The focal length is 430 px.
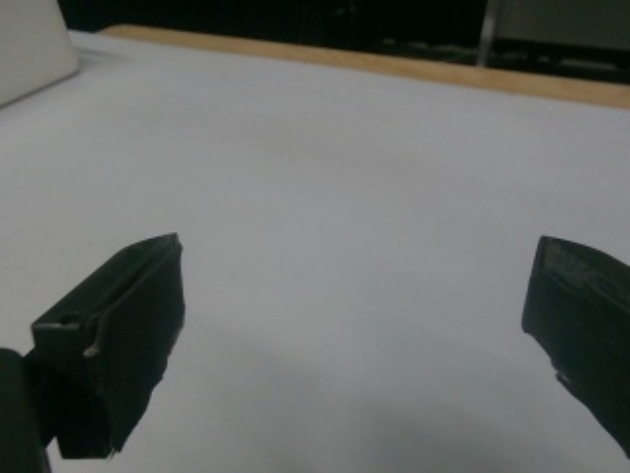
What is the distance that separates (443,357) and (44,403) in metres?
0.159

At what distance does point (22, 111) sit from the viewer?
15.57 inches

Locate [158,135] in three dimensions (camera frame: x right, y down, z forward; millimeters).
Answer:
(-128, -83, 349)

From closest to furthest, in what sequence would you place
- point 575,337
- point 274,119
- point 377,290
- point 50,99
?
point 575,337 → point 377,290 → point 274,119 → point 50,99

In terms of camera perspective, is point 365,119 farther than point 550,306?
Yes

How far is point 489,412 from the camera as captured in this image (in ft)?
0.551

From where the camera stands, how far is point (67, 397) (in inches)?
2.49

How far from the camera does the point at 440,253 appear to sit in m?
0.233

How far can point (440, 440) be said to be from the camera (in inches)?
6.34

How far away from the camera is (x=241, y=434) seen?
6.56 inches

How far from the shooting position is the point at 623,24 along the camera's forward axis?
134.0 centimetres

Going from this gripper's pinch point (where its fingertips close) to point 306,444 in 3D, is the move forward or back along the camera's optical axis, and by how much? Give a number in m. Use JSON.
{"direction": "forward", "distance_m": 0.050}

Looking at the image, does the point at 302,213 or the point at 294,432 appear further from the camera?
the point at 302,213

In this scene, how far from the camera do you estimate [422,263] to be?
0.228 metres

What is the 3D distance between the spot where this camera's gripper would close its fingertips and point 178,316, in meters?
0.045

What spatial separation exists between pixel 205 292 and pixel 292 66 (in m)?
0.307

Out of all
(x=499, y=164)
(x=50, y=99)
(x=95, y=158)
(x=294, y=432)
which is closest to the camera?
(x=294, y=432)

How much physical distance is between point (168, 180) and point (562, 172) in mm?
266

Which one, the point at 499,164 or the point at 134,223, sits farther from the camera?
the point at 499,164

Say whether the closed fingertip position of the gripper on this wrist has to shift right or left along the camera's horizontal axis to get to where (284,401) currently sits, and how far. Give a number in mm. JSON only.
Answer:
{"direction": "left", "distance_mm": 20}

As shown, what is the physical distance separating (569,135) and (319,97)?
0.665ft

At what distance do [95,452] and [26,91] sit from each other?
465 millimetres

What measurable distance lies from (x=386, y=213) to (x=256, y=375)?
0.125 m

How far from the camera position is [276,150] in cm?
32.0

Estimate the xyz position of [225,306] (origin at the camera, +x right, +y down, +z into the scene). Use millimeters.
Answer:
(-45, 35, 214)

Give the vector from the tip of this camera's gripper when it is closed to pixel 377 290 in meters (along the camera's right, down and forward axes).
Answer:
(0.024, 0.021, 0.103)

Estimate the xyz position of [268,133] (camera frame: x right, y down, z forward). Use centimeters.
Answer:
(-3.7, -8.3, 34.1)
